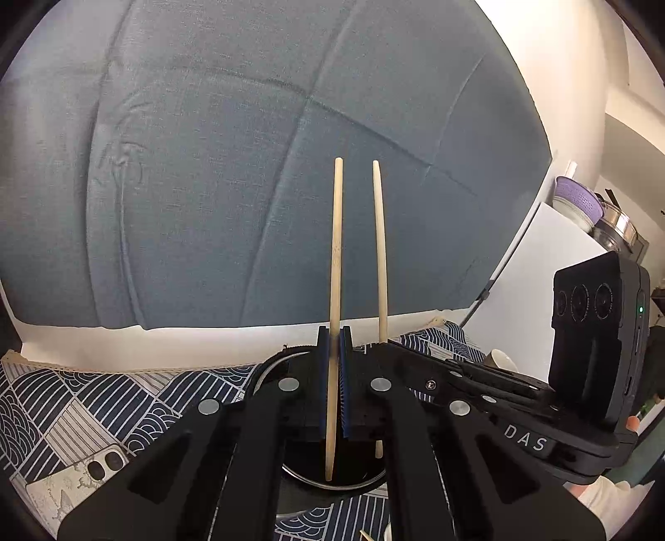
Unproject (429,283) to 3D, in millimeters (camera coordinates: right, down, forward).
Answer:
(218, 28, 537)

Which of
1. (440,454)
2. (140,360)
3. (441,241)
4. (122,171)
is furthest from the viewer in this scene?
(441,241)

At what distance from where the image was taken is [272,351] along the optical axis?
355 millimetres

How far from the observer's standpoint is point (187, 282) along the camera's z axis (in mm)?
262

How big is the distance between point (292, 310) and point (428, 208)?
265 millimetres

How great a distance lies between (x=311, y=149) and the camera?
0.774ft

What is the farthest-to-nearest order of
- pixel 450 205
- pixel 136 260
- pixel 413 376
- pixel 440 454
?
1. pixel 450 205
2. pixel 136 260
3. pixel 413 376
4. pixel 440 454

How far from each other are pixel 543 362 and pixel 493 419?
0.898 metres

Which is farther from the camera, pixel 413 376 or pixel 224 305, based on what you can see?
pixel 224 305

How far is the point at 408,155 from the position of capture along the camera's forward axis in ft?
0.973

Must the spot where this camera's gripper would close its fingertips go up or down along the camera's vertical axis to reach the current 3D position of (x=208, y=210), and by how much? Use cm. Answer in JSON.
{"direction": "up", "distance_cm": 9.4}

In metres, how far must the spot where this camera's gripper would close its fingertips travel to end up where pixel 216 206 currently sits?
0.177

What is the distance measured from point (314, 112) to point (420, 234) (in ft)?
0.892

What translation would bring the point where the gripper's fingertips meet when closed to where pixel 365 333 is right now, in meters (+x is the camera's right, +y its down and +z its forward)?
(0.065, 0.085, 0.350)

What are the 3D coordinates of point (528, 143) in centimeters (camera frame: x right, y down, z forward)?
(47.4, -30.5, 42.1)

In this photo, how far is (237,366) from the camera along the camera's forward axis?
304 millimetres

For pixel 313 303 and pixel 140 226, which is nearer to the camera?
pixel 140 226

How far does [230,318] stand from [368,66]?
353 millimetres

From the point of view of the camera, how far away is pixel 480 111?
0.302m

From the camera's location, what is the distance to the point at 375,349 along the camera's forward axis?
13.3 cm

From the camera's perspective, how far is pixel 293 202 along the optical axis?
26.5 cm

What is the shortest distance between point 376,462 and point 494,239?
2.179 feet

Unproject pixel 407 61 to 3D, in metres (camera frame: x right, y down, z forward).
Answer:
(0.088, -0.241, 0.212)

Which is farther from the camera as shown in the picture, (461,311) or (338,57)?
(461,311)

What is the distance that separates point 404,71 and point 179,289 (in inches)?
14.35

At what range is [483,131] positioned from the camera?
1.092ft

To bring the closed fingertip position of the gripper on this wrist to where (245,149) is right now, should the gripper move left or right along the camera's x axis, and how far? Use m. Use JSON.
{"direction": "left", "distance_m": 0.078}
